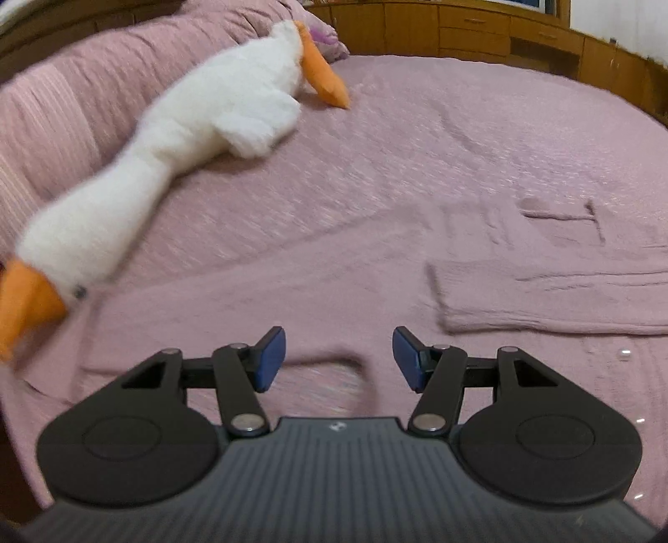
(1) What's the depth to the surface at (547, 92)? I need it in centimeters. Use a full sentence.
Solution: The surface at (547, 92) has a depth from the camera of 75.2 cm.
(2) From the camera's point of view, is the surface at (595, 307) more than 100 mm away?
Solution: yep
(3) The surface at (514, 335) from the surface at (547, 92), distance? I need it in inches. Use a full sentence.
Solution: The 3D distance between the surface at (514, 335) and the surface at (547, 92) comes to 38.8 in.
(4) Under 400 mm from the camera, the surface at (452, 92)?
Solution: nope
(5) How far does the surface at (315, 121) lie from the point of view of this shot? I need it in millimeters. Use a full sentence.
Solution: The surface at (315, 121) has a depth from the camera of 579 mm.
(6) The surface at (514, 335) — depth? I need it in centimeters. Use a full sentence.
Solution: The distance from the camera to the surface at (514, 335) is 21.4 cm.
